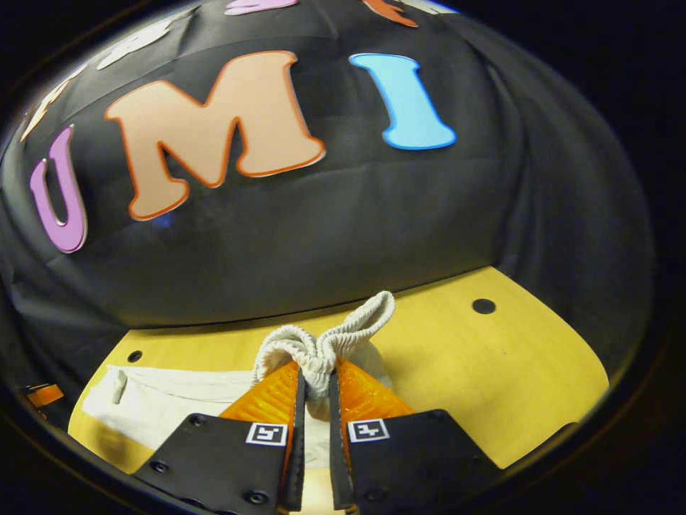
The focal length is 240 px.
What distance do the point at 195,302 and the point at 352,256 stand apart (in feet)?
1.030

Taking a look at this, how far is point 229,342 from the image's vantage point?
1.228ft

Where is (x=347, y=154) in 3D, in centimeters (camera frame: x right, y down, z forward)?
(1.1, -16.3, 29.3)

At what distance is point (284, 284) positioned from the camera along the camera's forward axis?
380 millimetres

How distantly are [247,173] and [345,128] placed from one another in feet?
0.506

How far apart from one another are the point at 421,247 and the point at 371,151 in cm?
21.2

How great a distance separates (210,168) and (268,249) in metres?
0.168

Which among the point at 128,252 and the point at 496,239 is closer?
the point at 128,252

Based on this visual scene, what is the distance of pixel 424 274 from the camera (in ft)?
1.457

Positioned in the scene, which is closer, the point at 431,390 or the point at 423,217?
the point at 431,390

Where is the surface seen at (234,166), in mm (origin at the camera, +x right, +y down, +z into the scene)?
(-145, -144, 265)

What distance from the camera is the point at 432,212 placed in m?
0.373

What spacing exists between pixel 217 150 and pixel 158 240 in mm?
197

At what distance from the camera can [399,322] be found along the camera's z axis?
393mm

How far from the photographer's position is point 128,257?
0.288m

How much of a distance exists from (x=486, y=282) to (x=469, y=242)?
12.2 centimetres

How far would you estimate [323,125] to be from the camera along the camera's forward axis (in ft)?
0.868

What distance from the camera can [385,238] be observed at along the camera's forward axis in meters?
0.376

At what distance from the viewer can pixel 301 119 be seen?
0.254 m

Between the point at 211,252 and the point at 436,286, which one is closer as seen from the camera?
the point at 211,252

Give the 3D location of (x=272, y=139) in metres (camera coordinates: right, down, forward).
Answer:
(-0.088, -0.182, 0.259)
